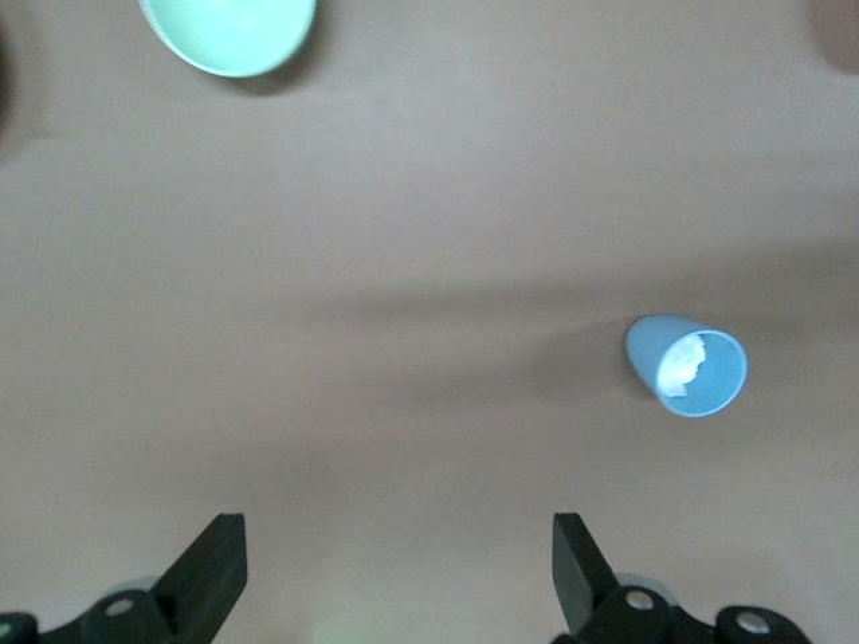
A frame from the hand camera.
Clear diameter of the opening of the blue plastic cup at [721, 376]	7.6 centimetres
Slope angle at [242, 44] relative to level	20 deg
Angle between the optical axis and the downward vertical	16 deg
